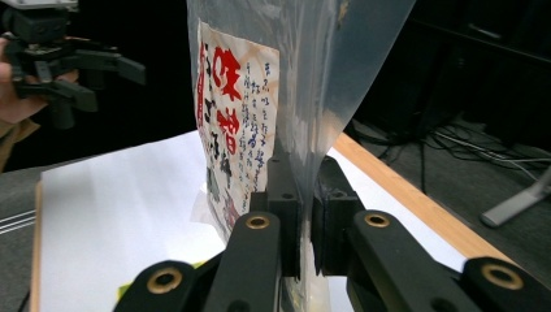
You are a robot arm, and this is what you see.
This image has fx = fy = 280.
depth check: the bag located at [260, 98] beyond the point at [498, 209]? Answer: No.
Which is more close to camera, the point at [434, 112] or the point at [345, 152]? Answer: The point at [345, 152].
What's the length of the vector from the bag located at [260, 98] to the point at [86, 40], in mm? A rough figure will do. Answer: 380 millimeters.
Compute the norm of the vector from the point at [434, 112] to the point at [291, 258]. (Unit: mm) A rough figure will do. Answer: 1814 millimeters.
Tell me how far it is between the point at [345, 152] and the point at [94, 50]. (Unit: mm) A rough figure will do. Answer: 459 millimeters.
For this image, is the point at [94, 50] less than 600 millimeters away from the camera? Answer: Yes.
